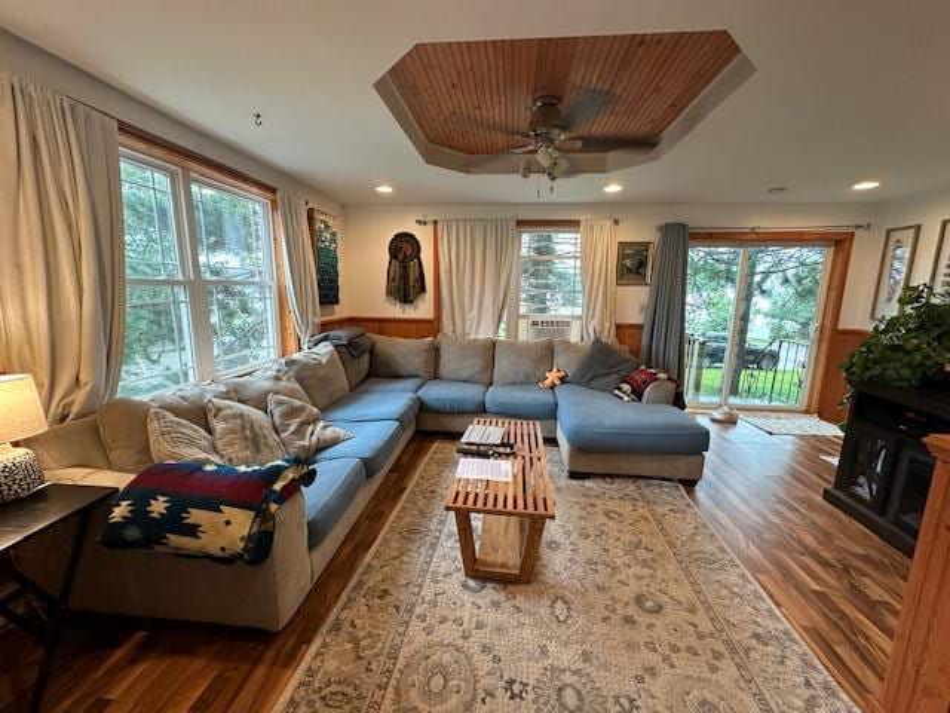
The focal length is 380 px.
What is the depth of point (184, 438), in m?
1.64
